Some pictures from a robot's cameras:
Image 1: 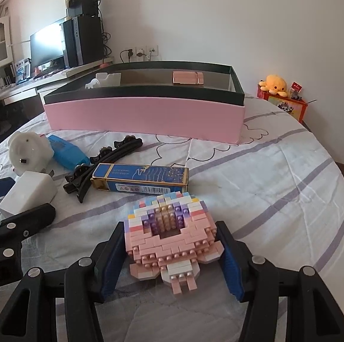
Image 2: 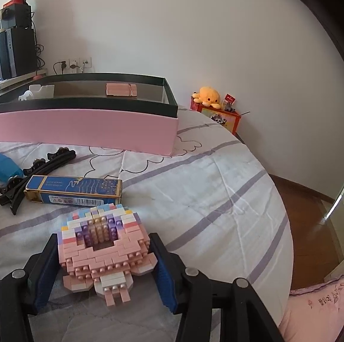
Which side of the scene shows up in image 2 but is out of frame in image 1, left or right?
right
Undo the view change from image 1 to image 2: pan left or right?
left
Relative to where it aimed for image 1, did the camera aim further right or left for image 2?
right
